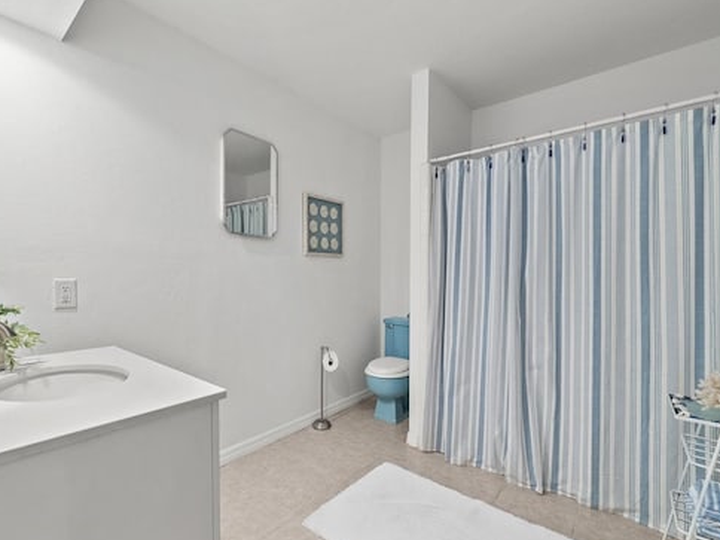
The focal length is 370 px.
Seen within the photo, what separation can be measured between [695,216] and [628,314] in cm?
49

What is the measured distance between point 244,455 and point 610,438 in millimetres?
1931

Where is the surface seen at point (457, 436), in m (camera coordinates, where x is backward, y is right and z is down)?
(-2.25, 0.56, 0.98)

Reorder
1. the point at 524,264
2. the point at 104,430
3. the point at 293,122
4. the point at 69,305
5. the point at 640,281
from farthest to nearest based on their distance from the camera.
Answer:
the point at 293,122 > the point at 524,264 > the point at 640,281 > the point at 69,305 > the point at 104,430

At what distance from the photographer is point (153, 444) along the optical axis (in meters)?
0.83

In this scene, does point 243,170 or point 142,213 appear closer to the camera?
point 142,213

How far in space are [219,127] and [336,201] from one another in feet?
3.56

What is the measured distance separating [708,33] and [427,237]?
1.77m

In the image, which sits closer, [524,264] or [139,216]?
[139,216]

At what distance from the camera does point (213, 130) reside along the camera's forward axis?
1996 mm

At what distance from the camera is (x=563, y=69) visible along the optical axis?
2337mm

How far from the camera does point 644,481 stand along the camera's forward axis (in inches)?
69.4

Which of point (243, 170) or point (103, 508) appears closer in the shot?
point (103, 508)

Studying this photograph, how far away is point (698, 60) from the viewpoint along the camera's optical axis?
6.97 feet

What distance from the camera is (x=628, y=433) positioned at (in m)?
1.79

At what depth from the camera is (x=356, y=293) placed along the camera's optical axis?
3.13 meters

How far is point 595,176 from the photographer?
1.86 m

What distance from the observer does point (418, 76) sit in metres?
2.36

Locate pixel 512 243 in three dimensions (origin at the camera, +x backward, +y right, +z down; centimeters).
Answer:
(-208, 82, -15)

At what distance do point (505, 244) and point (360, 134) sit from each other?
1658 mm

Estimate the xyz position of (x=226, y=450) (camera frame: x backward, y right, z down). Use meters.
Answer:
(-2.11, -0.77, 1.03)

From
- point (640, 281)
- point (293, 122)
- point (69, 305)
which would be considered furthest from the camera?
point (293, 122)

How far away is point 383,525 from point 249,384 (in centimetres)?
106
